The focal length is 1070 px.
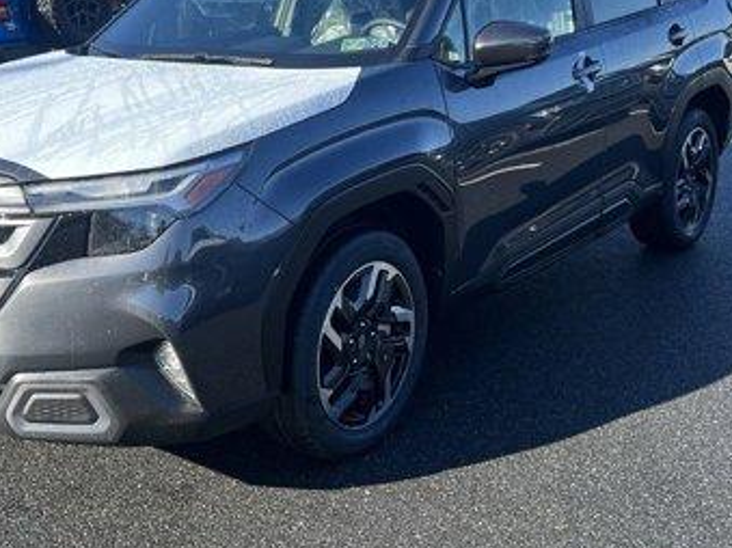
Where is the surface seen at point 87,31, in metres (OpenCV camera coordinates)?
(-2.76, -2.41, 10.31)

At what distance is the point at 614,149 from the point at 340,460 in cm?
204

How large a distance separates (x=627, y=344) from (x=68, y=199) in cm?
267

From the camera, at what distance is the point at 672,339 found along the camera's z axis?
468 centimetres

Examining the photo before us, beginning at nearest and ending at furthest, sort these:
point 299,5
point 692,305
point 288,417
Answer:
point 288,417
point 299,5
point 692,305

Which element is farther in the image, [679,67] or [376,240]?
[679,67]

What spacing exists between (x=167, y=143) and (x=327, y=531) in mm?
1225

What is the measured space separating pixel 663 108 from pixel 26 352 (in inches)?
135

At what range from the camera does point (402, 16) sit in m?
3.73

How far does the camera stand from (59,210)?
281 cm

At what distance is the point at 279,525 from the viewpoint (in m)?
3.22

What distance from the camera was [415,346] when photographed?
3.72m

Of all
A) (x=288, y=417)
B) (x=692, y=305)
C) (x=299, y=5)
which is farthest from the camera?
(x=692, y=305)

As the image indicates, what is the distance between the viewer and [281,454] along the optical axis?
3.63 metres

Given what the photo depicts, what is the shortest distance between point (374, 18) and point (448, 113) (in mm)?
468

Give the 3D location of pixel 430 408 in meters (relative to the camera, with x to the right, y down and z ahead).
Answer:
(0.23, 0.49, 3.99)

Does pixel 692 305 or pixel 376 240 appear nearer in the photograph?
pixel 376 240

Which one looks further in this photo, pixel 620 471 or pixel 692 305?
pixel 692 305

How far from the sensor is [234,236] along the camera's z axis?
9.55ft

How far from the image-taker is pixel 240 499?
335 centimetres

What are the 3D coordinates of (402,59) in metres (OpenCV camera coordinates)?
(0.12, -0.72, 3.56)

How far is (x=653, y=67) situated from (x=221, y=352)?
2.89 meters

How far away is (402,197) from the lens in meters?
3.58
